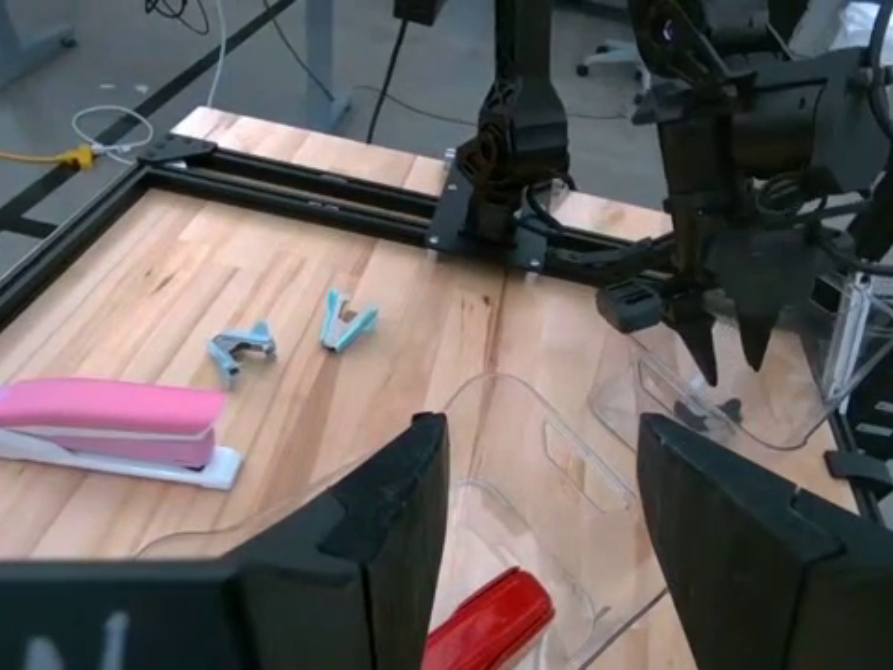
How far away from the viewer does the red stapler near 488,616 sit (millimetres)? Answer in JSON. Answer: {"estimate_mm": 341}
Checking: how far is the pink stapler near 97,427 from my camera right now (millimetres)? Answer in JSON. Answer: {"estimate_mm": 372}
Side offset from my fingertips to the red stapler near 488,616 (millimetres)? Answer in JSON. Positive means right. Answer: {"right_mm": -13}
